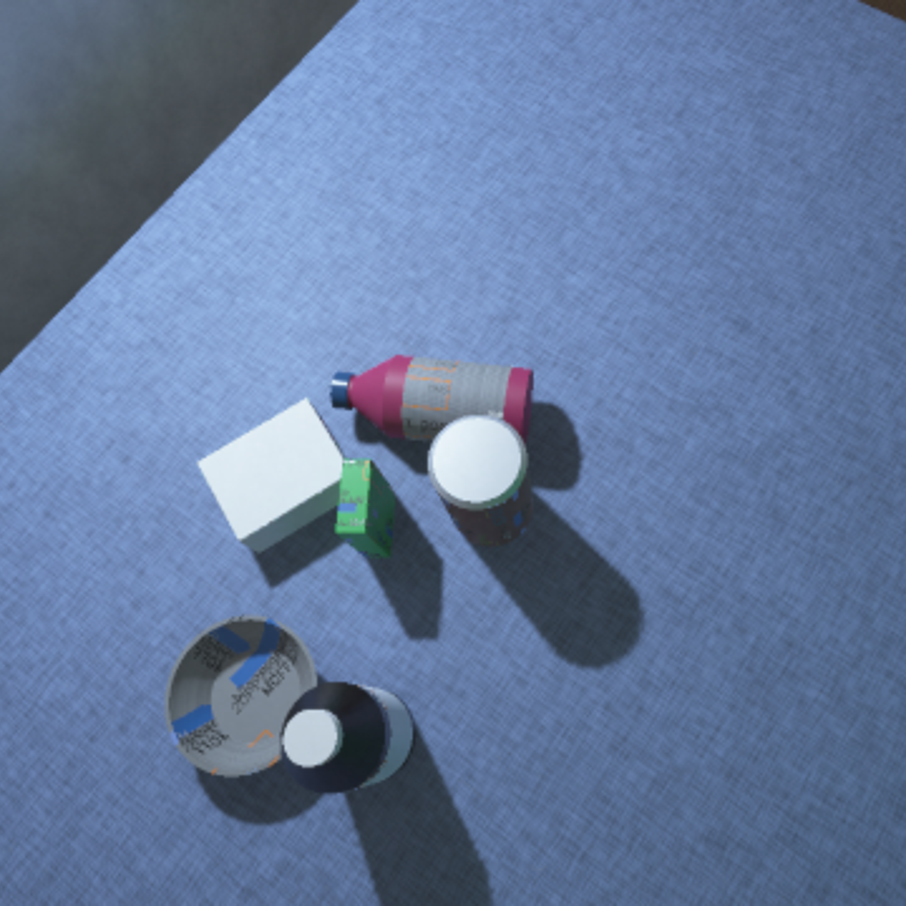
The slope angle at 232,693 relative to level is 0°.
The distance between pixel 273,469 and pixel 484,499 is 19.5 centimeters.
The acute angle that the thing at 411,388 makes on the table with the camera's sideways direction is 9°.
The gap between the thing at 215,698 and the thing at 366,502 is 7.2 centimeters.
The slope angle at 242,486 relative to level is 0°.
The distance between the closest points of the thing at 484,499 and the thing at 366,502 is 4.6 centimeters.
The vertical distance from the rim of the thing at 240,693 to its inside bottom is 2.9 centimeters.
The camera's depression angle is 69°.
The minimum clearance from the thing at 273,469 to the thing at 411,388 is 1.3 centimeters.
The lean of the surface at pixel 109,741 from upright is 90°.
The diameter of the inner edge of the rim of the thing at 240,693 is 10.3 centimeters.
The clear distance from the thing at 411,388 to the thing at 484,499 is 0.7 centimeters.
